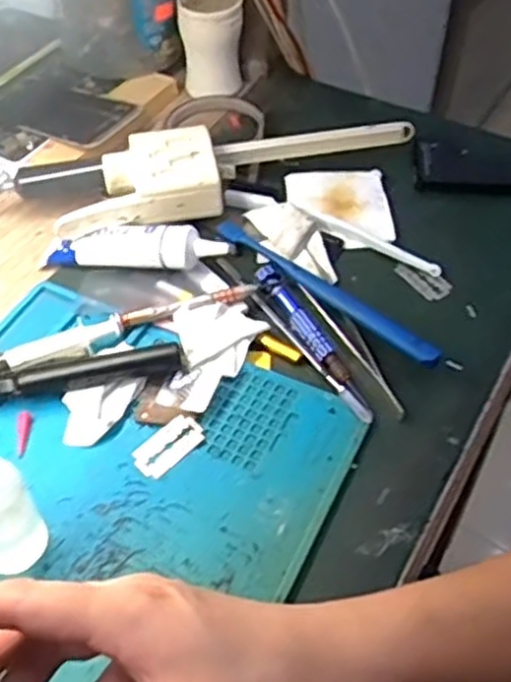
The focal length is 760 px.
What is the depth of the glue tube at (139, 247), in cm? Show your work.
Opposite edges: (49, 251), (235, 251)
True size ≈ 12.9 cm
Size in pixels = 235 - 49 = 186 px
Depth = focal length * true size / size in pixels = 760 * 12.9 / 186 = 52.7 cm
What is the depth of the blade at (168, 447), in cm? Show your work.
Opposite edges: (139, 472), (197, 422)
True size ≈ 4.5 cm
Size in pixels = sqrt((197 - 139)^2 + (472 - 422)^2) = 77 px
Depth = focal length * true size / size in pixels = 760 * 4.5 / 77 = 44.4 cm
